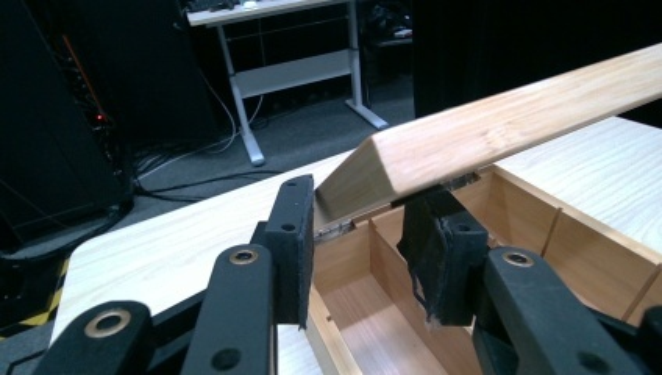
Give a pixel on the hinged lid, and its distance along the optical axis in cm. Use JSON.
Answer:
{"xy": [498, 130], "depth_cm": 7.6}

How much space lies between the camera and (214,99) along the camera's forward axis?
6.831 ft

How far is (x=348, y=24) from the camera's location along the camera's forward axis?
2.02m

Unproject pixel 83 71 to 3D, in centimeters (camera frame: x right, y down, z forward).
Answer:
(-125.7, -59.2, 170.5)

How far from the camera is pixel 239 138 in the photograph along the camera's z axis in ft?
7.19

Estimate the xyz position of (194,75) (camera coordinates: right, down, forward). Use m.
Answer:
(-0.714, -0.585, 1.763)

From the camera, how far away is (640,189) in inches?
15.58

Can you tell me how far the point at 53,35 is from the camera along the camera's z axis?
4.941ft

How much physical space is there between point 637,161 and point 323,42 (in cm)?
191.2

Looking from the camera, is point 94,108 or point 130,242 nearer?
point 130,242

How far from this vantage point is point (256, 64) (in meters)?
2.01

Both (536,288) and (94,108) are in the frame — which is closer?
(536,288)

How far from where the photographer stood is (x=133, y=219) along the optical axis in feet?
5.21

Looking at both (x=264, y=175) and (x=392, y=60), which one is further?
(x=392, y=60)

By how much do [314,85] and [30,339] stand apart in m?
2.10

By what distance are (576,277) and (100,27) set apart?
6.877ft

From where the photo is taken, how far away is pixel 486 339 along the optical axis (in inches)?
2.76

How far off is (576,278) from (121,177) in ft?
6.03
